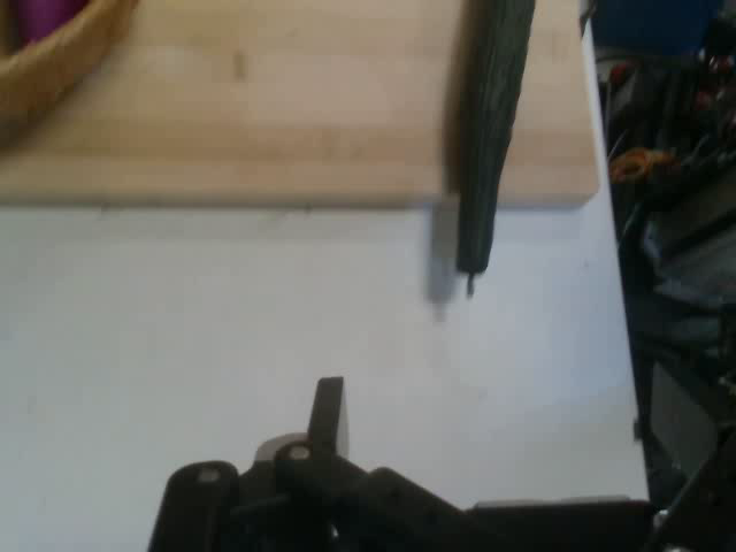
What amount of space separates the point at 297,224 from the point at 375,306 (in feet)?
0.217

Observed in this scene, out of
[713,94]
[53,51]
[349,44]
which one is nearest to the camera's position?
[53,51]

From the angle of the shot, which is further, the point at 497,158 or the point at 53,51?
the point at 497,158

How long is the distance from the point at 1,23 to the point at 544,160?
1.076ft

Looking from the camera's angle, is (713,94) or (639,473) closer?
(639,473)

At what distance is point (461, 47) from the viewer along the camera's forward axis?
44.6 centimetres

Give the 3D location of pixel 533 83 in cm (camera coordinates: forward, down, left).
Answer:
(44.8, -12.3, -10.5)

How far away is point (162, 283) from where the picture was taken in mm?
384

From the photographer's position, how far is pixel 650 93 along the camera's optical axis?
0.795 metres

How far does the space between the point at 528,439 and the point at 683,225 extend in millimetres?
432

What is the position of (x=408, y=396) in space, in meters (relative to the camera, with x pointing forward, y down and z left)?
(0.390, 0.068, -0.022)

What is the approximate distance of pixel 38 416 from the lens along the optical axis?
35.7cm

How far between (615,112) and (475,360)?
0.525m

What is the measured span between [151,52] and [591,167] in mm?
275

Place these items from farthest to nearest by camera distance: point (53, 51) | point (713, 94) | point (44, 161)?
point (713, 94)
point (44, 161)
point (53, 51)

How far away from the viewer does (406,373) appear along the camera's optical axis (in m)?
0.393

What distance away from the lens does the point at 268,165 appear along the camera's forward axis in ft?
1.325

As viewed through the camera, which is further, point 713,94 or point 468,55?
point 713,94

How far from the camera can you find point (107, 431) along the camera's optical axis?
0.361m

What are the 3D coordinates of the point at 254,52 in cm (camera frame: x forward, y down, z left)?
(42.2, -13.5, 6.9)

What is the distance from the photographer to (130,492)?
35.5 cm

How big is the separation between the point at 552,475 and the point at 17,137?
35.0cm

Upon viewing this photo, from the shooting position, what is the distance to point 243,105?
1.349 feet
